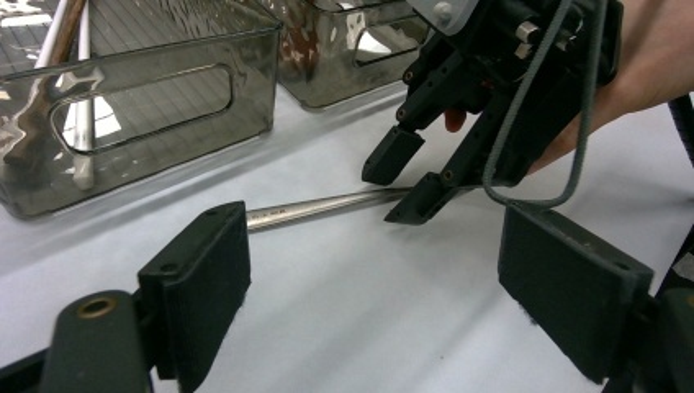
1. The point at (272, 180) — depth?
about 22.3 cm
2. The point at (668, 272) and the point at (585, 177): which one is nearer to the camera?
the point at (668, 272)
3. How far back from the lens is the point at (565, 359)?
about 18.7 cm
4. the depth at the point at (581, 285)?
about 7.3 cm
